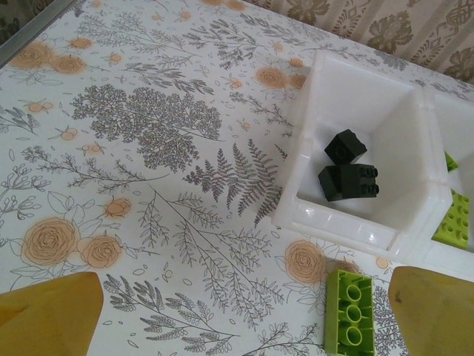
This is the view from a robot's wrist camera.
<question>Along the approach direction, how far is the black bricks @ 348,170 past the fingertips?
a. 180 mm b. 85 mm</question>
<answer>a.</answer>
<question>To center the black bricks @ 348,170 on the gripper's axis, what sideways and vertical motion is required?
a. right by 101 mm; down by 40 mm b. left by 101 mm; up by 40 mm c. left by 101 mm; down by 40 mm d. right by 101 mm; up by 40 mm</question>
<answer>a.</answer>
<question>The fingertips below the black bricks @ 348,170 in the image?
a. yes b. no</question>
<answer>a.</answer>
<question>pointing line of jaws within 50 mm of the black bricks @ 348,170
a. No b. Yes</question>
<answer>a.</answer>
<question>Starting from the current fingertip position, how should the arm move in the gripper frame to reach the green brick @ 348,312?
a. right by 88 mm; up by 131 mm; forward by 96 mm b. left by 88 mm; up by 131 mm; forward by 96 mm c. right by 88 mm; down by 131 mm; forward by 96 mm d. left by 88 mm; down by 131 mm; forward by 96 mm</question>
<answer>c.</answer>
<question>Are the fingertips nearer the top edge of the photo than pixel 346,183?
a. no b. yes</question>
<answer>a.</answer>
